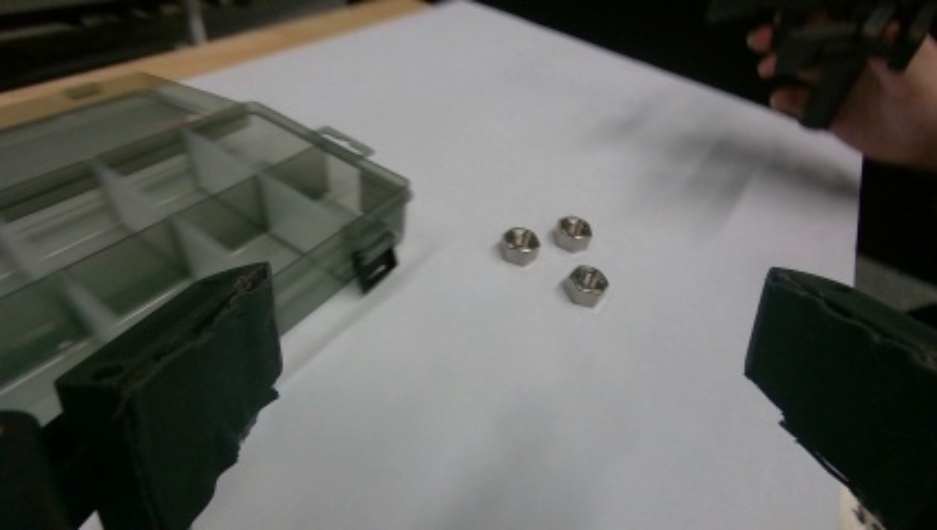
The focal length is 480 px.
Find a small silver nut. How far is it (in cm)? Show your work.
Position in the image: (586, 283)
Endpoints: (572, 273), (599, 299)
Apparent size = √((599 - 572)² + (299 - 273)²) = 37 px
Physical size ≈ 2.2 cm
Distance = focal length × physical size / apparent size = 480 × 2.2 / 37 = 28.5 cm
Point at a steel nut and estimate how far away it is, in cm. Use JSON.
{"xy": [573, 230], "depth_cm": 31.1}
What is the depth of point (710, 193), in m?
0.378
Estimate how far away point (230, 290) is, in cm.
7.6
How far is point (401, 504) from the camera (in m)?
0.182
